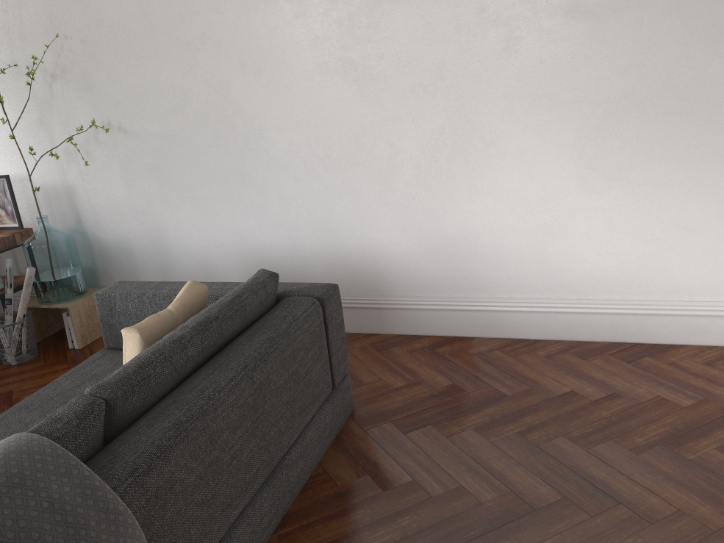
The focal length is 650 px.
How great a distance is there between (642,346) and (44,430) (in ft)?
9.55

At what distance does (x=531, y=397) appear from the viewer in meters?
3.06

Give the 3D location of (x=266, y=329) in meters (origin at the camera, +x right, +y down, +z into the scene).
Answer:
(-0.36, 0.22, 2.48)

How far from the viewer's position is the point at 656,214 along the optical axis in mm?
3287

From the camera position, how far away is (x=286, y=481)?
96.2 inches

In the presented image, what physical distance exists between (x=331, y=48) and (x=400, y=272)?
1306mm

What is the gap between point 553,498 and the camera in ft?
7.74

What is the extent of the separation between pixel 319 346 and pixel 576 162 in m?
1.65

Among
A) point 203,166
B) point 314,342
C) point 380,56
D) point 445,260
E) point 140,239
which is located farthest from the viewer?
point 140,239

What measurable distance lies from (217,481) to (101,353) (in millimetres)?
1433

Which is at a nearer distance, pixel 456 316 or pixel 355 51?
pixel 355 51

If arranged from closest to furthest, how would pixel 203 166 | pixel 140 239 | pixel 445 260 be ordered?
pixel 445 260, pixel 203 166, pixel 140 239

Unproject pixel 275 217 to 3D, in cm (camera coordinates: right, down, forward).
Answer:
(-53, -33, 399)

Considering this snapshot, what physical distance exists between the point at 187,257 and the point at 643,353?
282 centimetres

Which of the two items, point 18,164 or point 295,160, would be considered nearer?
point 295,160

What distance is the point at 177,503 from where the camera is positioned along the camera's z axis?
71.4 inches

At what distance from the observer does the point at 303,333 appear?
260cm

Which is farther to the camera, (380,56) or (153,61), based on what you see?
(153,61)

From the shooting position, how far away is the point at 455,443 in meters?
2.76

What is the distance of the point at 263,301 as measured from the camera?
2643 mm

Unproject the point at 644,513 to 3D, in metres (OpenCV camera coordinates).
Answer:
(0.97, 0.84, 2.23)

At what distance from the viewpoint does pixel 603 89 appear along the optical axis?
319cm

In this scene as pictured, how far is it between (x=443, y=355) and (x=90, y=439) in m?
2.19
